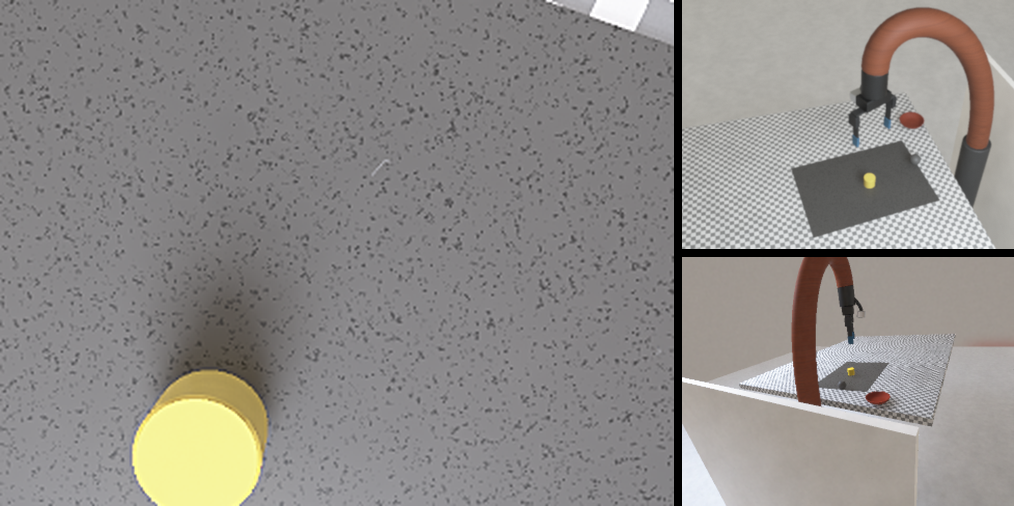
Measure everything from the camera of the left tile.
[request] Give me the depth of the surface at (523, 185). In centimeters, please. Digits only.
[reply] 26.0
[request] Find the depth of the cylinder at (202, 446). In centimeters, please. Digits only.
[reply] 23.4
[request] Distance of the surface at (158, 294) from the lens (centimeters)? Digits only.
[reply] 26.1
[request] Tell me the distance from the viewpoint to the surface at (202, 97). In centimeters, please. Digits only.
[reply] 25.7
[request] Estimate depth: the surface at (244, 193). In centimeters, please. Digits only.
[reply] 25.9
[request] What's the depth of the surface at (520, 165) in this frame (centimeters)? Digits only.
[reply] 26.0
